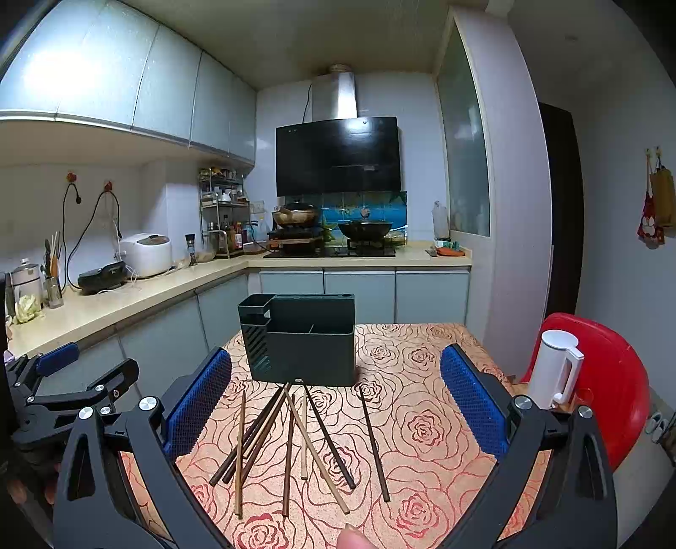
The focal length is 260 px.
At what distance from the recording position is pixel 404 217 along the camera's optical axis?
171.0 cm

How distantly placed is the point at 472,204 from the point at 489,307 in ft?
1.77

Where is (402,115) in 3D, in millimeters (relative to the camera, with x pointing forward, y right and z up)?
(1541, 472, 1137)

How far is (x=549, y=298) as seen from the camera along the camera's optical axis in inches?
37.20

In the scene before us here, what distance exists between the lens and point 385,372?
0.50m

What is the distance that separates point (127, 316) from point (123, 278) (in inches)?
18.27

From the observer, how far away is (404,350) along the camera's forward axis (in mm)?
576

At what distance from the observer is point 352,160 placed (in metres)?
1.57

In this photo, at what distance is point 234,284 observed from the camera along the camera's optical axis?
4.206 feet

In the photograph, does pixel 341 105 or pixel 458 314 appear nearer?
pixel 458 314

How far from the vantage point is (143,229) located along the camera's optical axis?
123.6cm

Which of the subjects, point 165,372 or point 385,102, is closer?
point 165,372

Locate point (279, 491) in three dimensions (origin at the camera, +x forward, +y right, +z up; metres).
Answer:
(0.230, -0.068, -0.261)

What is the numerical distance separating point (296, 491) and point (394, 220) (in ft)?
5.54

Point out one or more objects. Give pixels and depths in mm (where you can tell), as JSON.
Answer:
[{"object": "white kettle", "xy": [552, 372]}, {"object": "red chair", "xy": [612, 380]}, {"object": "rose-patterned table", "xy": [422, 422], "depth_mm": 344}]

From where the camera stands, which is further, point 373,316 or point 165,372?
point 373,316

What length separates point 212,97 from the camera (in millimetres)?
1181

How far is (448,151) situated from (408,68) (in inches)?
29.14
